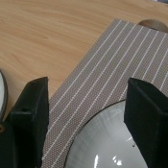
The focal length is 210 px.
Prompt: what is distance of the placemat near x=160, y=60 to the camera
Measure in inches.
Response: 12.0

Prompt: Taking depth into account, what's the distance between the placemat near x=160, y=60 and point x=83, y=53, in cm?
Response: 11.1

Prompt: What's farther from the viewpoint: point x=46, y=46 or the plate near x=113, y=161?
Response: point x=46, y=46

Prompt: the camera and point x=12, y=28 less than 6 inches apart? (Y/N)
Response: N

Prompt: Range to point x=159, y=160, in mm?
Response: 80

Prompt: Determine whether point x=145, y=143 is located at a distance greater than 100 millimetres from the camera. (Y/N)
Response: N

